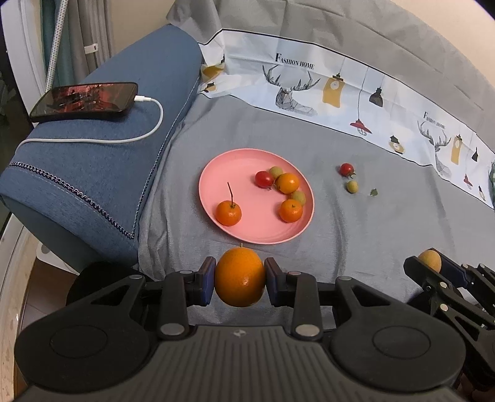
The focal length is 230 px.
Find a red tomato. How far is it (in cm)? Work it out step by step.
Location: (264, 179)
Opposite edges: (255, 175), (273, 184)
Size in the image = √((273 − 255)² + (184 − 175)²) = 20 px
Actual size ≈ 3.5 cm
Depth = focal length × actual size / size in the image = 230 × 3.5 / 20 = 40.2 cm
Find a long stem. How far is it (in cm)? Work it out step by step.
Location: (228, 213)
Opposite edges: (221, 202), (241, 211)
Size in the image = √((241 − 221)² + (211 − 202)²) = 22 px
Actual size ≈ 3.3 cm
Depth = focal length × actual size / size in the image = 230 × 3.3 / 22 = 34.5 cm
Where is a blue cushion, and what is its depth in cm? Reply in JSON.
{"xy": [102, 160], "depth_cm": 22.5}
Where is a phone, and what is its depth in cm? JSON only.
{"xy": [83, 100], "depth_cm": 23.1}
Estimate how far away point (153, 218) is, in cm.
32.5
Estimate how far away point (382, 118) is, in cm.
63.5
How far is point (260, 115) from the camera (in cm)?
54.4
